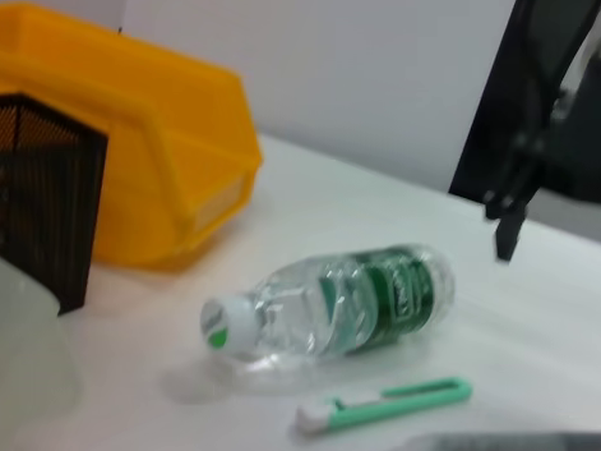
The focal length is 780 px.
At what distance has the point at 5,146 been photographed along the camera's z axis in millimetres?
452

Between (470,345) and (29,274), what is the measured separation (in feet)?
0.950

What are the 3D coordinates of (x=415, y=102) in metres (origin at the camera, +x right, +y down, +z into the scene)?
(0.125, -0.133, 0.840)

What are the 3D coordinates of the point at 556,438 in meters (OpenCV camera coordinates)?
(0.143, 0.119, 0.432)

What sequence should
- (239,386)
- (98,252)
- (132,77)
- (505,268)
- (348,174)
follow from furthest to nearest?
(348,174) → (505,268) → (132,77) → (98,252) → (239,386)

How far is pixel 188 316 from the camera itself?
1.584 ft

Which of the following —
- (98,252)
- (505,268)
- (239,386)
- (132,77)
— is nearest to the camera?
(239,386)

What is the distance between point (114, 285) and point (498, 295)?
30.3 centimetres

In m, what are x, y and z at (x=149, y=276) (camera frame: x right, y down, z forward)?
(-0.099, 0.034, 0.516)

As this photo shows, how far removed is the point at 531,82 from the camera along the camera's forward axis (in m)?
2.133

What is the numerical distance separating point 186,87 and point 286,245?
5.60 inches

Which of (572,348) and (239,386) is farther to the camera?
(572,348)

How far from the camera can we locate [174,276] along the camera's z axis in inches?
20.63

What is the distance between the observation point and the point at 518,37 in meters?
2.134

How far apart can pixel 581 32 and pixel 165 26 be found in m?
1.572

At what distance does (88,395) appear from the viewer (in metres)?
0.395

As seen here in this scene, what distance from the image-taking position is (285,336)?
1.422ft

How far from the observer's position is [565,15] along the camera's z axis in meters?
2.097

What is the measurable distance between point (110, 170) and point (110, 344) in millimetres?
111

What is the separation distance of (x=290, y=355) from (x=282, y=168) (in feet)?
1.143

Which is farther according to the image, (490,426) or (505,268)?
(505,268)

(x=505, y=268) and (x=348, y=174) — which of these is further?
(x=348, y=174)

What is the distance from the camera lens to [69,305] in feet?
1.483
